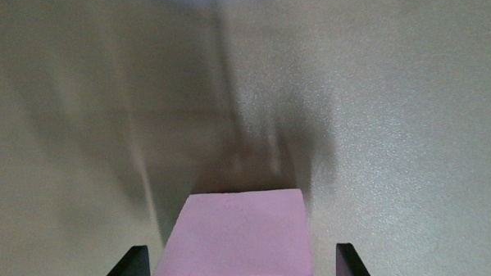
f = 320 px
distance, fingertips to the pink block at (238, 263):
4cm
